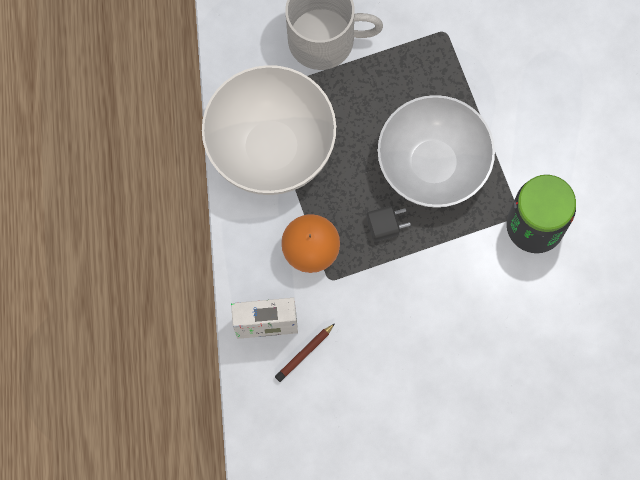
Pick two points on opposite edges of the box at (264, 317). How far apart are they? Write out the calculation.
Real span ≈ 7.6 cm
Edge pixels: (232, 321), (296, 315)
Apparent span = √((296 - 232)² + (321 - 315)²) = 64 px
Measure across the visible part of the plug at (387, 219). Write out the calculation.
Real span ≈ 3.8 cm
Edge pixels: (384, 207), (392, 236)
Apparent span = √((392 - 384)² + (236 - 207)²) = 30 px
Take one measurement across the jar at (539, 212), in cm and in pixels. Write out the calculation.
Real span ≈ 7.2 cm
Edge pixels: (514, 200), (568, 227)
Apparent span = √((568 - 514)² + (227 - 200)²) = 60 px
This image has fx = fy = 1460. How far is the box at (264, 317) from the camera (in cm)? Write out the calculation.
Distance from the camera = focal length · real span / apparent span = 1460 · 7.6 / 64 = 173.4 cm
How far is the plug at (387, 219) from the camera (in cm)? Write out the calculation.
Distance from the camera = focal length · real span / apparent span = 1460 · 3.8 / 30 = 184.9 cm
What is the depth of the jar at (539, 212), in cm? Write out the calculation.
Distance from the camera = focal length · real span / apparent span = 1460 · 7.2 / 60 = 175.2 cm
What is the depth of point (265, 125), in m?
1.875
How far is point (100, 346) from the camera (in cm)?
260.3
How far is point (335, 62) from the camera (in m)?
1.883
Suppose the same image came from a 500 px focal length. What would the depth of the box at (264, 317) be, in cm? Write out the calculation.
Distance from the camera = focal length · real span / apparent span = 500 · 7.6 / 64 = 59.4 cm
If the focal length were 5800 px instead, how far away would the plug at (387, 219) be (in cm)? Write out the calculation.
Distance from the camera = focal length · real span / apparent span = 5800 · 3.8 / 30 = 734.7 cm
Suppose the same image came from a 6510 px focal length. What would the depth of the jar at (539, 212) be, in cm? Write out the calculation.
Distance from the camera = focal length · real span / apparent span = 6510 · 7.2 / 60 = 781.2 cm
